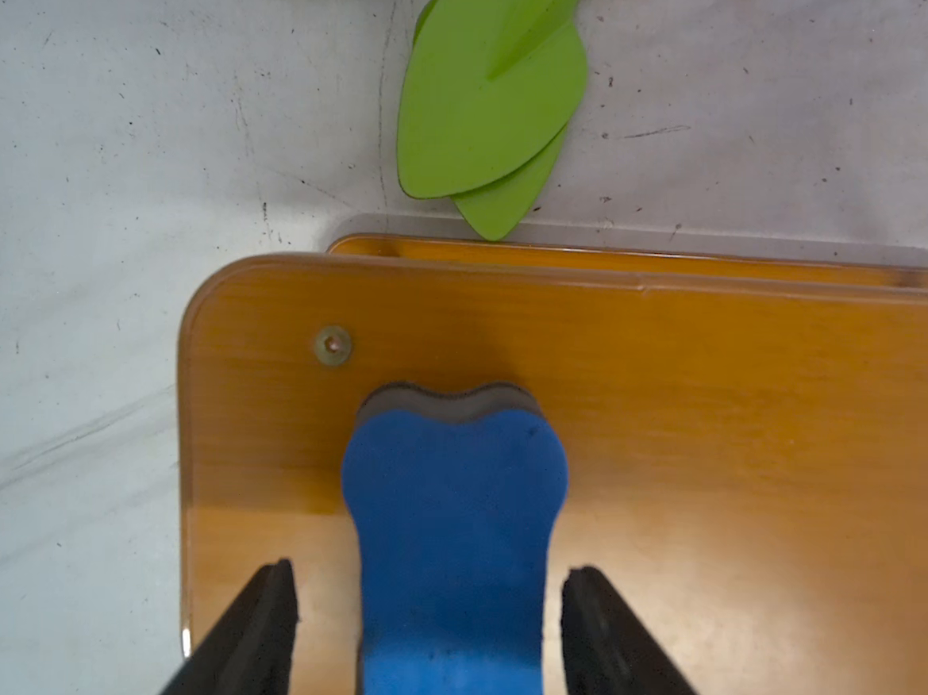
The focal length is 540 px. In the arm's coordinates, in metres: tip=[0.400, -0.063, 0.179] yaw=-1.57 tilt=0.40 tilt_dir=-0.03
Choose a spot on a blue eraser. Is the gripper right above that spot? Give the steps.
Blue eraser: pixel (453, 525)
Spot straight below the gripper: (435, 596)
Gap right in the image ~ 0.003 m
Gap up in the image ~ 0.015 m
Image right, in the arm's axes = (cos(yaw), sin(yaw)) = (cos(-1.57), sin(-1.57)) = (0.001, -1.000)
Image up, in the arm's axes = (-sin(yaw), cos(yaw)) = (1.000, 0.001)
Move = gap right * image right + gap up * image up = 0.003 * (0.001, -1.000) + 0.015 * (1.000, 0.001) = (0.015, -0.003) m
Goal = tip + move = (0.400, -0.063) + (0.015, -0.003) = (0.415, -0.066) m
Distance to move = sqrt(0.015**2 + (-0.003)**2) = 0.015 m
Lined up (within 0.02 m)? 0.015 < 0.02, so yes
